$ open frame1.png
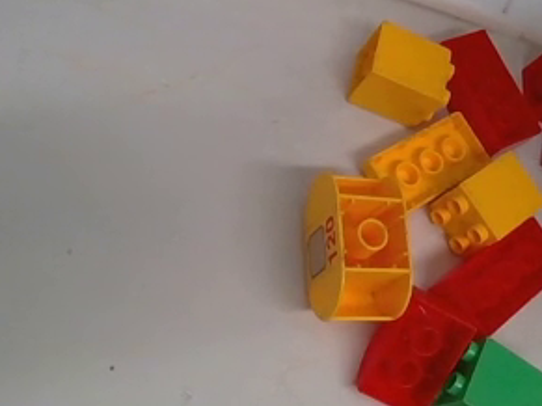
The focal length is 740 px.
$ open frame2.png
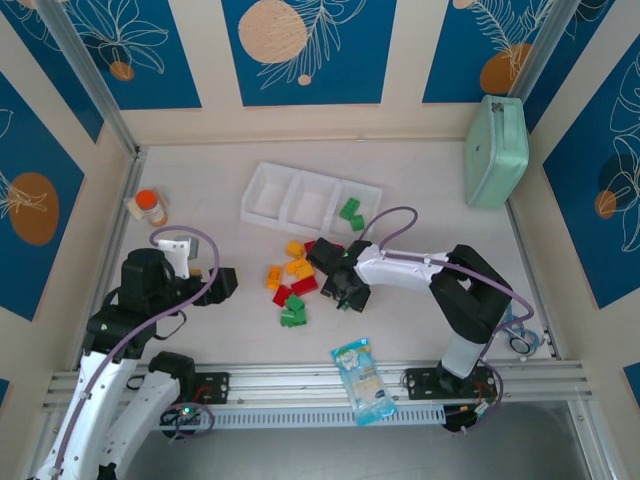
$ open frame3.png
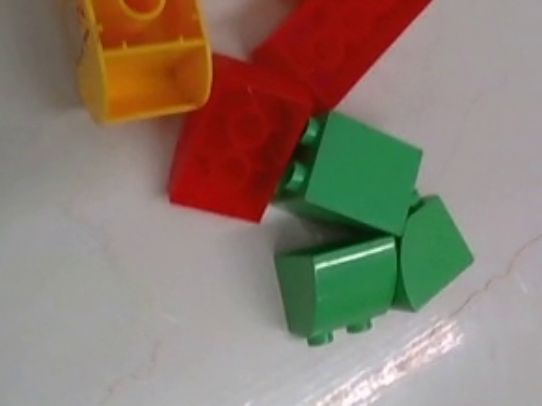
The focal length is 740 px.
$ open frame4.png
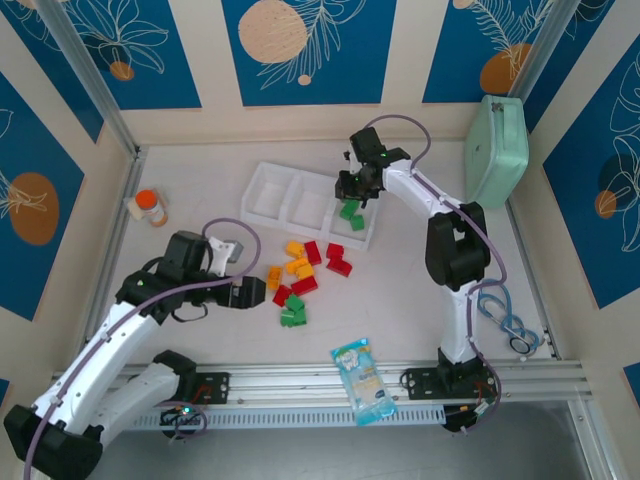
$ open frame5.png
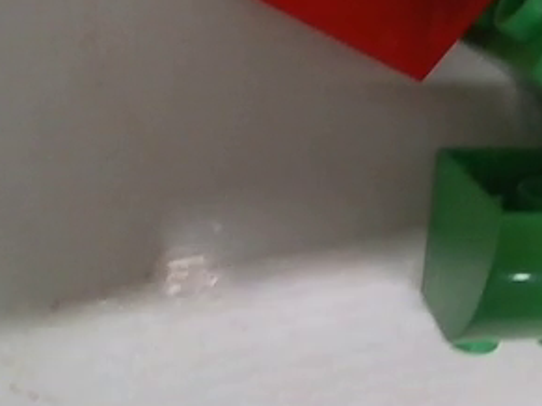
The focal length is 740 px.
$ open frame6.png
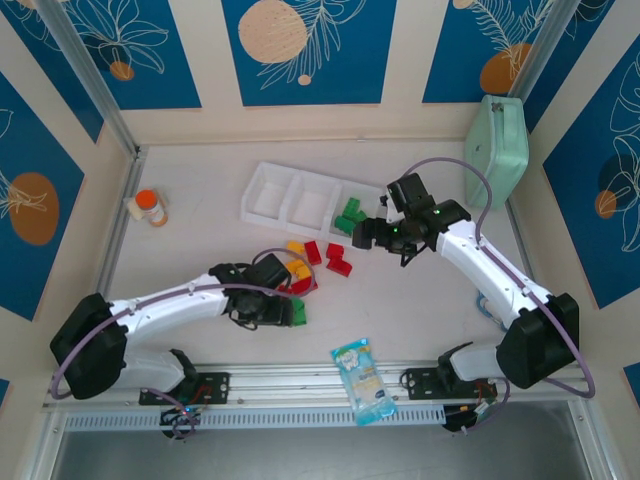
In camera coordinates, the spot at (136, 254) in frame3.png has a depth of 24.5 centimetres.
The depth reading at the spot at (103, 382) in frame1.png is 28.4 centimetres.
